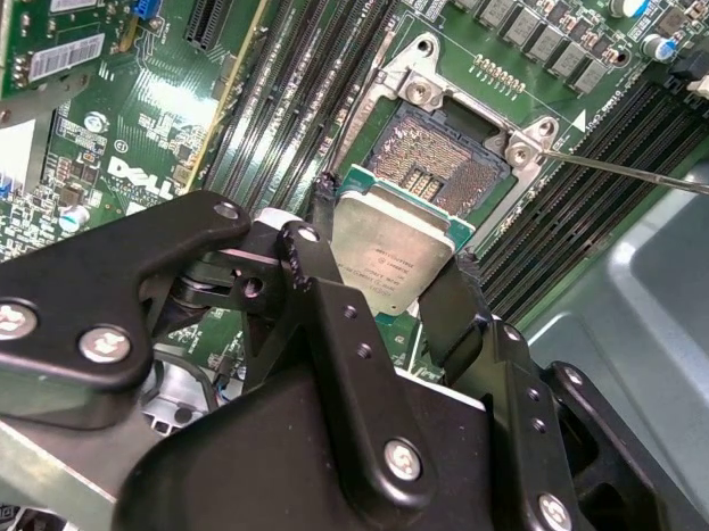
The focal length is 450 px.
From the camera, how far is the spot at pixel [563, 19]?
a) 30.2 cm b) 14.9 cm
b

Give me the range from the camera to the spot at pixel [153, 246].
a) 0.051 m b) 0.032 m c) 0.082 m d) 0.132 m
c

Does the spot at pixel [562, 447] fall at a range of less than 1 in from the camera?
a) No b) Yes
a

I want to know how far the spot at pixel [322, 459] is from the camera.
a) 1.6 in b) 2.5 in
b

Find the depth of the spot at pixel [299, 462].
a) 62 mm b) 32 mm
a

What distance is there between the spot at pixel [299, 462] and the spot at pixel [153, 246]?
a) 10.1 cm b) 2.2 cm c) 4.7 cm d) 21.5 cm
c

